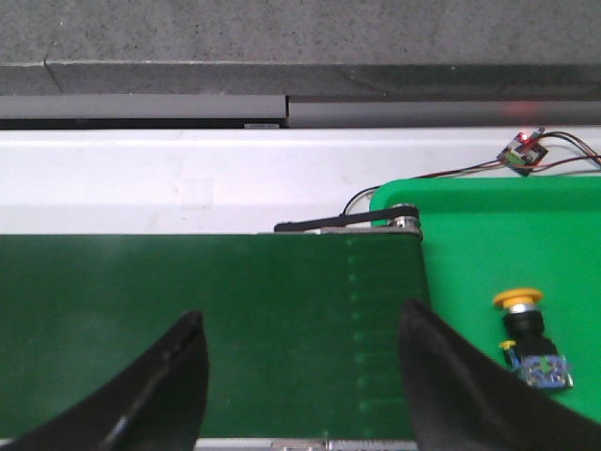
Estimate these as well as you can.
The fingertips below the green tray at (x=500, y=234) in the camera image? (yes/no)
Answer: Yes.
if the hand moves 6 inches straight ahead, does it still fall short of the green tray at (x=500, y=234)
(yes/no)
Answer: yes
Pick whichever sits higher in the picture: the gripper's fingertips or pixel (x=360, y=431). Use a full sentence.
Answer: In the picture, the gripper's fingertips appear higher than pixel (x=360, y=431).
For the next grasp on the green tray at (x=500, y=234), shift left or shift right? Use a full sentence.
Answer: Horizontally, the green tray at (x=500, y=234) is offset from the gripper to the right.
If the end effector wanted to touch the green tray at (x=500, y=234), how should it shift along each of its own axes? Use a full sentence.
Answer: Using the gripper's own axes, the move from the fingertips to the green tray at (x=500, y=234) is 7.1 inches right, 3.8 inches down and 11.8 inches forward.
